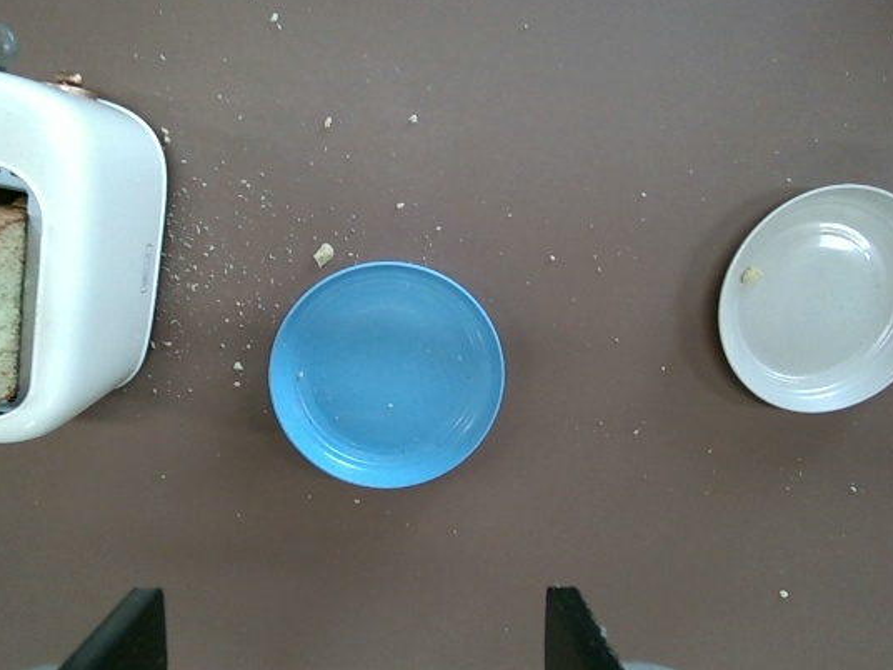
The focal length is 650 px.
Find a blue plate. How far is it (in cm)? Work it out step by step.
Position in the image: (387, 359)
Edges: (306, 293), (467, 455)
Size in pixels = √((467 − 306)² + (455 − 293)²) = 228 px
Real size ≈ 19.8 cm
Distance from the camera = focal length × real size / size in pixels = 650 × 19.8 / 228 = 56.4 cm
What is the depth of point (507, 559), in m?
0.623
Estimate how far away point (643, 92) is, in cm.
52.7
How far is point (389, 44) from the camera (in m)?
0.508
